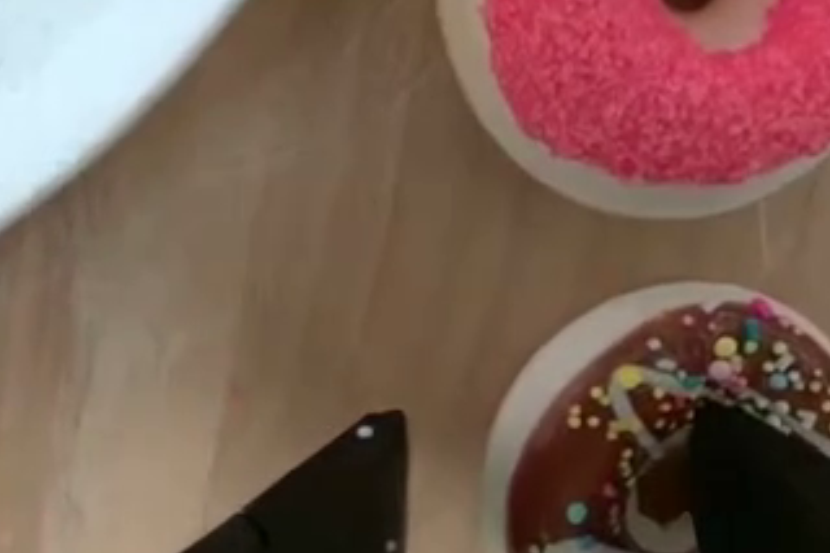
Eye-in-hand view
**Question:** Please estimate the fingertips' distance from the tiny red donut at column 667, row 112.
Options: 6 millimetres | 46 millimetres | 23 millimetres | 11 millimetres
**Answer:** 46 millimetres

